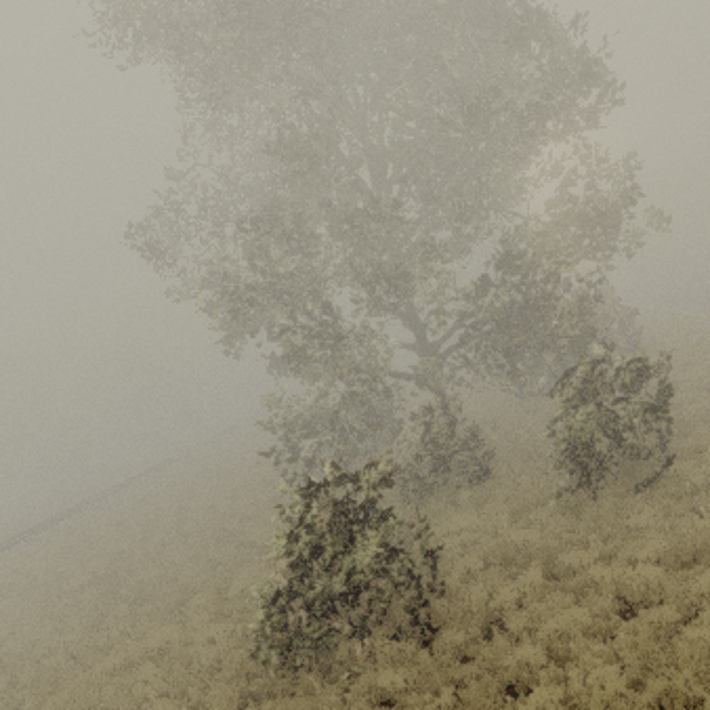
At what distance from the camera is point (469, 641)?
962 centimetres

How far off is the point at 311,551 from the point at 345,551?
0.67 meters

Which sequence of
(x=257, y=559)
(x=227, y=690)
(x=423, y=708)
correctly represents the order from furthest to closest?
1. (x=257, y=559)
2. (x=227, y=690)
3. (x=423, y=708)

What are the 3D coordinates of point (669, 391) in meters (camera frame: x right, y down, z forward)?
(6.51, 0.77, 13.31)

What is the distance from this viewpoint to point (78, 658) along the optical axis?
48.3ft

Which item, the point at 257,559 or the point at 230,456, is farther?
the point at 230,456

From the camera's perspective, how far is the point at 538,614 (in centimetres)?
966

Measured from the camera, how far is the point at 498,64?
68.2ft

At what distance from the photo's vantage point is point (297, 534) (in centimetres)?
951

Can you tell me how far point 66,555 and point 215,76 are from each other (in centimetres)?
1940

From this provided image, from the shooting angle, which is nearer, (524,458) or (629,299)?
(524,458)

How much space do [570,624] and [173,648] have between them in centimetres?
795

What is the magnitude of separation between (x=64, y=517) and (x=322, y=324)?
27.4 metres

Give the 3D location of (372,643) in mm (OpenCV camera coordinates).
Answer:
(259, 4362, 9557)

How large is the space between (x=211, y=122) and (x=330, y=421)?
11.8 m

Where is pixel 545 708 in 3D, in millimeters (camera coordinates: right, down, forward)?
(2187, 4093, 6982)

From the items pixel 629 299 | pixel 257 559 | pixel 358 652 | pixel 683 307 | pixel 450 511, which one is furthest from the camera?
pixel 629 299

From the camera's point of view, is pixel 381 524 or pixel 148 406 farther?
pixel 148 406

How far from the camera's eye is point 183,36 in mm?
19324
